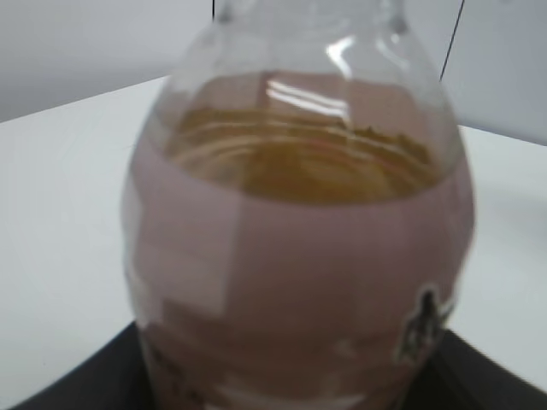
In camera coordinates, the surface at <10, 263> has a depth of 0.26 meters.
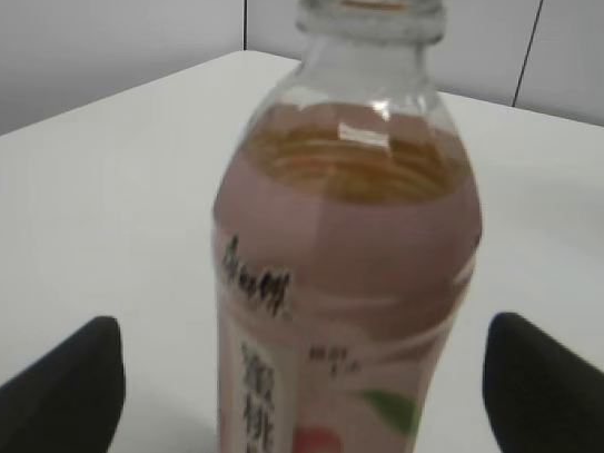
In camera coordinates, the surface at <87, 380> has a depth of 0.09 meters.
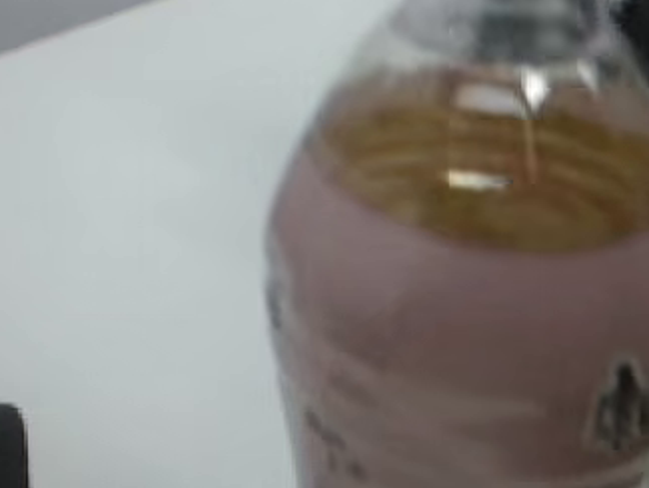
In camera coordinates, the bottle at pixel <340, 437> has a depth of 0.13 meters.
